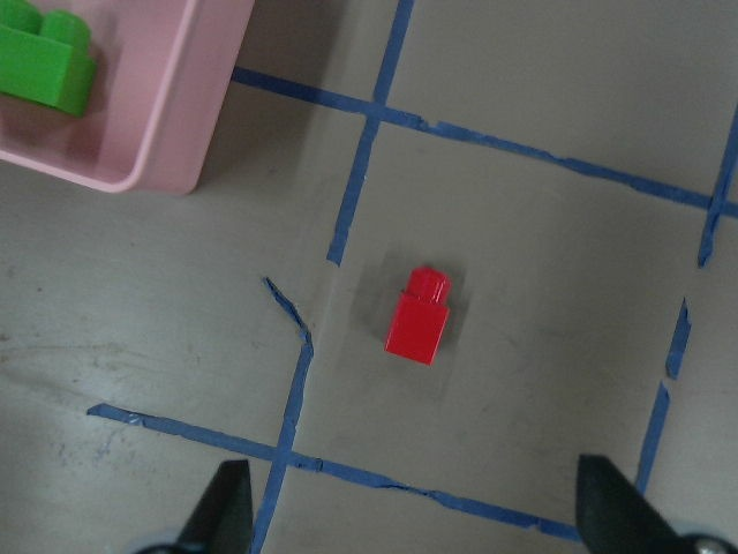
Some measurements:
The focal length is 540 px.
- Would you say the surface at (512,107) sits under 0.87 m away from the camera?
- yes
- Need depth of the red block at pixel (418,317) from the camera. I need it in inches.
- 12.8 in
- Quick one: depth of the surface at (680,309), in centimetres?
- 35.7 cm
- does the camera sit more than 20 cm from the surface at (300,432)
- yes
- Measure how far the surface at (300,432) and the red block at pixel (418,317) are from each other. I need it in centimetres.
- 11.6 cm
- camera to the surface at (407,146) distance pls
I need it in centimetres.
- 35.4 cm
